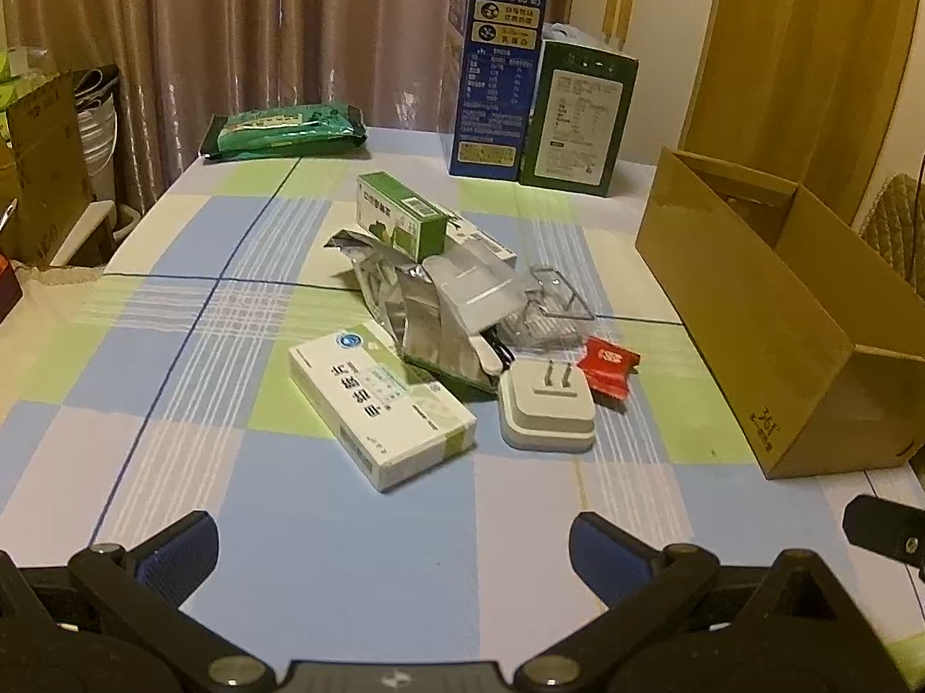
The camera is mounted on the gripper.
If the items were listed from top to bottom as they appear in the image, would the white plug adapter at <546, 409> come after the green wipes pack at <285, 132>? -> yes
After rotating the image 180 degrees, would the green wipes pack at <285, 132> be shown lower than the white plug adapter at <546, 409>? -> yes
